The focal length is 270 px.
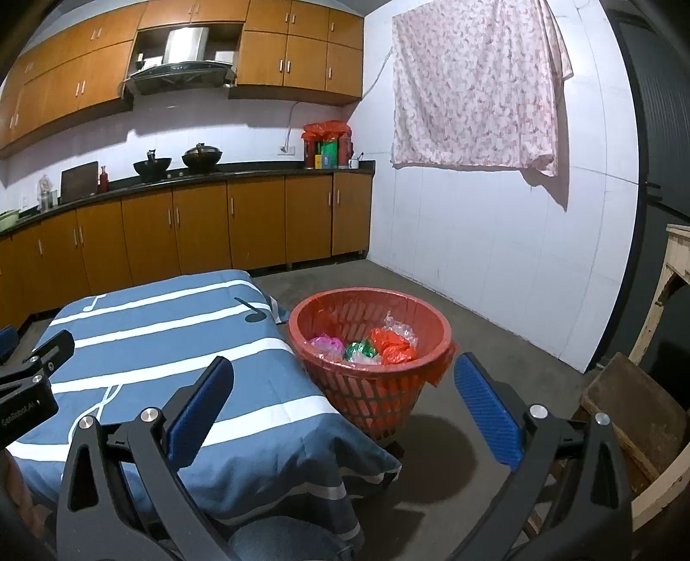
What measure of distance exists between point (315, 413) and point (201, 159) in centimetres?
187.4

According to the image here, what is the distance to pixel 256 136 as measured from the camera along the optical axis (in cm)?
197.3

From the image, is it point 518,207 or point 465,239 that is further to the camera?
point 465,239

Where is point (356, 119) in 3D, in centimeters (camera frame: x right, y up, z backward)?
(10.4, 146.1, -210.1)

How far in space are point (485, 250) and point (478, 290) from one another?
0.799 ft

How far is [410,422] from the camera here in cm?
77.4

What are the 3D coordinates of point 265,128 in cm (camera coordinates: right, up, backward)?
(-70.0, 133.6, -198.6)

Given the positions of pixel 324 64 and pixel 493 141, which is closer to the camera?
pixel 493 141

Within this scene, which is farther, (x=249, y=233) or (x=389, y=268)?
(x=389, y=268)

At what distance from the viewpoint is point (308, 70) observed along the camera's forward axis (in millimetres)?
1634

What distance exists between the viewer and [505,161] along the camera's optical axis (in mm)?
1088

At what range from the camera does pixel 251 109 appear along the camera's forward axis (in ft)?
6.091

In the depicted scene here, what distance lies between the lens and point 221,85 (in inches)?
62.88

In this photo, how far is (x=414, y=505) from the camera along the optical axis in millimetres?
492

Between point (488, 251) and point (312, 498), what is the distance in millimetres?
1445

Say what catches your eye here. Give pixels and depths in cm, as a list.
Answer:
- trash [367, 348]: 48.6 cm
- floor [496, 345]: 115.8 cm
- red basket [427, 315]: 48.7 cm

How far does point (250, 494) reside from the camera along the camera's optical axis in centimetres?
17.9

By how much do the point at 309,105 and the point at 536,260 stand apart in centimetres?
225.9
